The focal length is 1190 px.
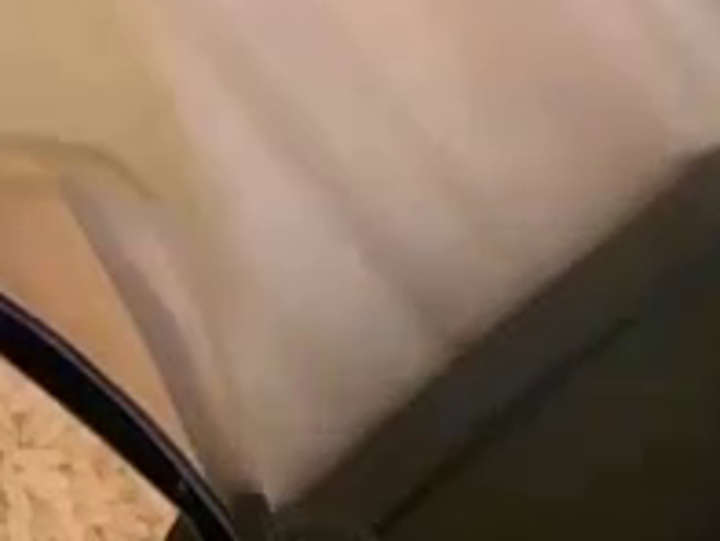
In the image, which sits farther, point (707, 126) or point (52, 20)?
point (707, 126)

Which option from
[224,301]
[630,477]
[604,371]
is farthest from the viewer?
[224,301]

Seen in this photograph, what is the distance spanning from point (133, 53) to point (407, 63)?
0.245 ft

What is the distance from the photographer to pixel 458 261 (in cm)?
33.9

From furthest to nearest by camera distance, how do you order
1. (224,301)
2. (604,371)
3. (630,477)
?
(224,301), (604,371), (630,477)

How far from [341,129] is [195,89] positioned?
41 millimetres

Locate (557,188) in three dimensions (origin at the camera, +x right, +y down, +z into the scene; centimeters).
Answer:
(5.3, -2.2, 34.3)

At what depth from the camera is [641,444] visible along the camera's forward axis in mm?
247

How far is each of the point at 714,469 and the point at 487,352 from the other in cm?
11.8

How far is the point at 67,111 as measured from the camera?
0.31 meters

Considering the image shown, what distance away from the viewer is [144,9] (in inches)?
12.37

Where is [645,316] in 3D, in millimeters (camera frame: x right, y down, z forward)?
(67, 11, 298)

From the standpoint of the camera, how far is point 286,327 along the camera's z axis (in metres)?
0.33

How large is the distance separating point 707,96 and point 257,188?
0.13 meters

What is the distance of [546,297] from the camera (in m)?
0.34

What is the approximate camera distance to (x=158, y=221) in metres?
0.32

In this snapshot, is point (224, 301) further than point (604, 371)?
Yes

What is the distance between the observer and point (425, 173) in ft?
1.10

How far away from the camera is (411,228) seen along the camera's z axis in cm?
33.5

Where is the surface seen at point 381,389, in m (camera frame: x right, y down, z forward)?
(0.005, 0.034, 0.338)

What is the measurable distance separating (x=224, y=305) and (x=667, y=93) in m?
0.14

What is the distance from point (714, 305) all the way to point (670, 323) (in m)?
0.01

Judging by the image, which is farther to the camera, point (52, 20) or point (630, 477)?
point (52, 20)
